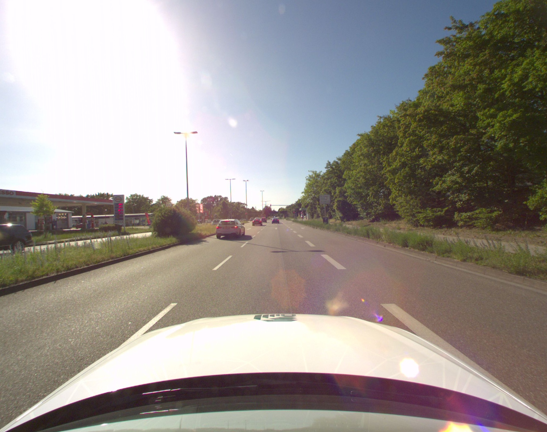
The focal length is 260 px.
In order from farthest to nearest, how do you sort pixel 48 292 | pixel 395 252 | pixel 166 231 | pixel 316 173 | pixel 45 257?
pixel 316 173 > pixel 166 231 > pixel 395 252 > pixel 45 257 > pixel 48 292

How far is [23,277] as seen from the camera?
5.98 m

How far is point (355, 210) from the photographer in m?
37.0

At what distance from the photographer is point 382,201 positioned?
24632 mm

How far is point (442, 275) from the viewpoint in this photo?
255 inches

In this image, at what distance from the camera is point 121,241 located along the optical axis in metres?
11.9

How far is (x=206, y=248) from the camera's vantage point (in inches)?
502

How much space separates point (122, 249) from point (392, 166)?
59.8 ft

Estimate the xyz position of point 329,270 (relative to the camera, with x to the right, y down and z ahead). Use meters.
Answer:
(1.54, 1.49, 7.12)

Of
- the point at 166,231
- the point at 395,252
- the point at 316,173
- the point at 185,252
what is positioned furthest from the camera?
the point at 316,173

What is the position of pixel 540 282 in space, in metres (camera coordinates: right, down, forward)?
(5.35, 1.33, 5.21)

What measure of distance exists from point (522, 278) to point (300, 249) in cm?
774

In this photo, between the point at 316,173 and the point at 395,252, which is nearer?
the point at 395,252

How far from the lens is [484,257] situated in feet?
22.9

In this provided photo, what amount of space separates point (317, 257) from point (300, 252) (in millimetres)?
1386

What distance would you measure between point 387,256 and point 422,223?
9300 mm

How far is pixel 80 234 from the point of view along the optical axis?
3359 cm

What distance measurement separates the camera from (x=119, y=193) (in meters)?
43.8

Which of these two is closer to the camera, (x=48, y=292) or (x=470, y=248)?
(x=48, y=292)

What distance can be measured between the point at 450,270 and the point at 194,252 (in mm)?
9335

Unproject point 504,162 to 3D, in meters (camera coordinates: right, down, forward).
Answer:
(11.31, -2.59, 12.69)

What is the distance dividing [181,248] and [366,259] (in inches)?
345
